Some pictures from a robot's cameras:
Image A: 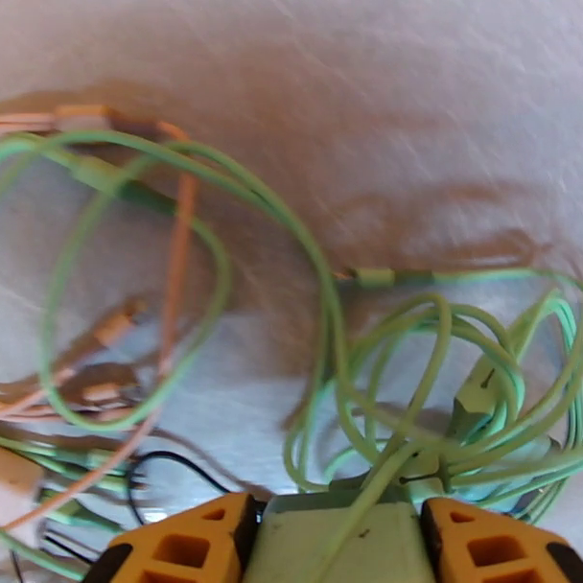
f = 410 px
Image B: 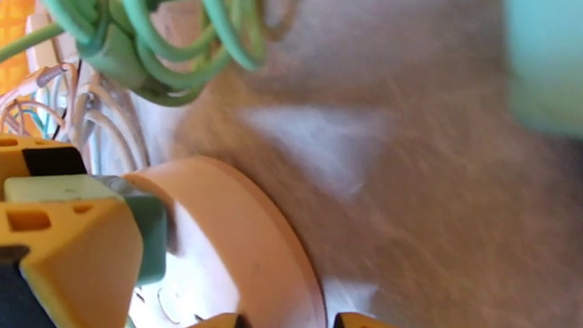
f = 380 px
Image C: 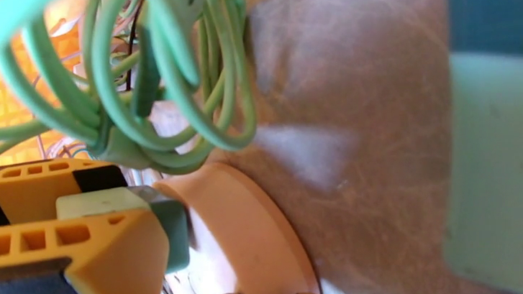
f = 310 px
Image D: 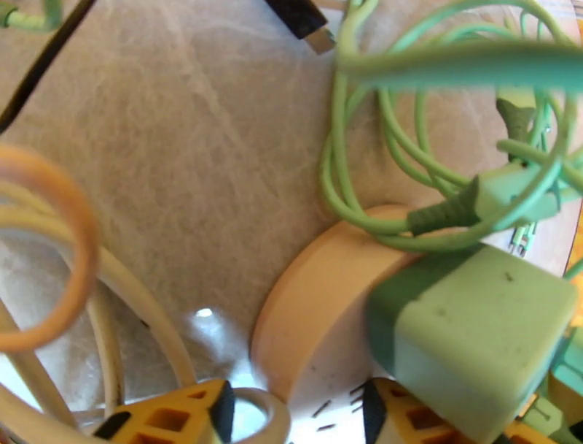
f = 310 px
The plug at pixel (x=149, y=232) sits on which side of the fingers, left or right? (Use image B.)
The answer is left.
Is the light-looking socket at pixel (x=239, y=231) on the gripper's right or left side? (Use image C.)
Looks like left.
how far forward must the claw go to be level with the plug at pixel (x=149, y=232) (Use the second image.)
Around 12 millimetres to go.
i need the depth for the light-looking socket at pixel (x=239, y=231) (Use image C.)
Maybe 95 millimetres.
